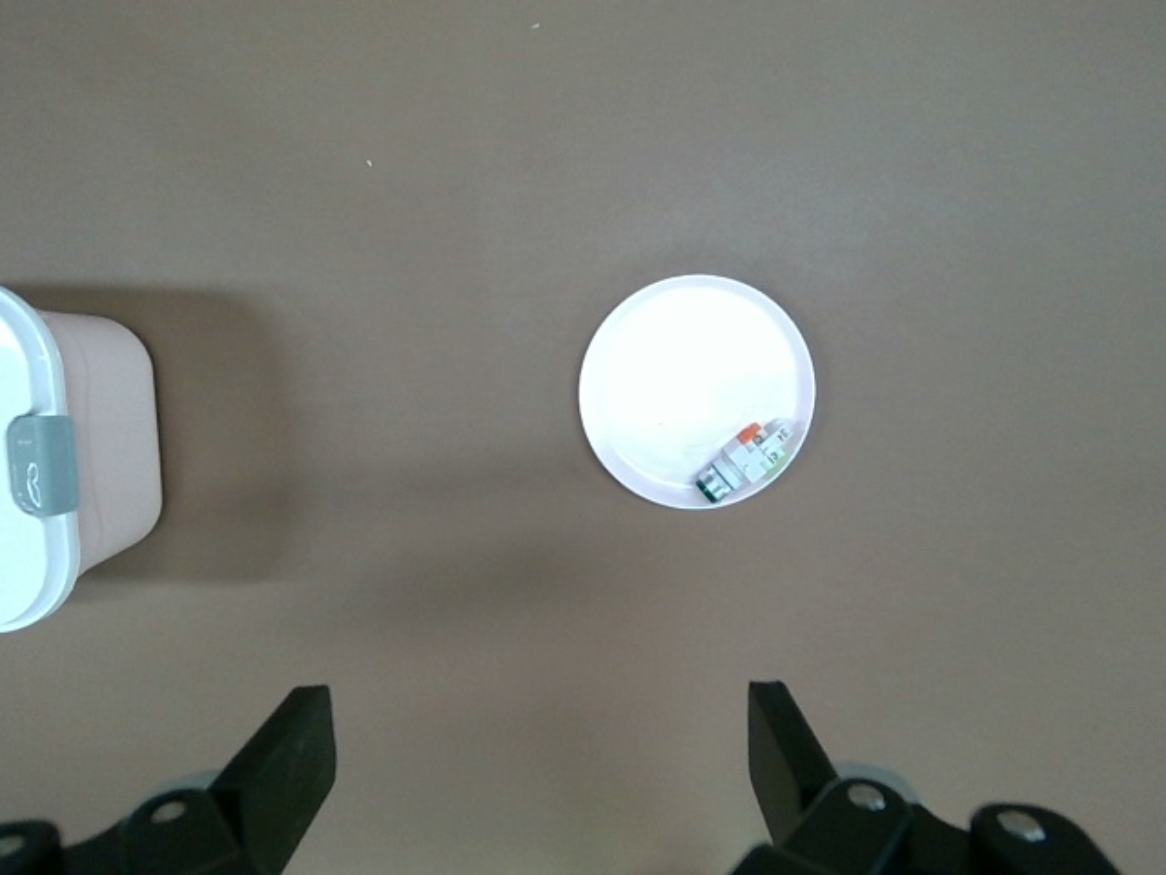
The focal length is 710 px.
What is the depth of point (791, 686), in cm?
60.0
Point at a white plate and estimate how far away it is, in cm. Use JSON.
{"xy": [698, 356], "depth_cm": 56.4}
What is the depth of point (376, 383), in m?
0.587
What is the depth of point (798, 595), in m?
0.589
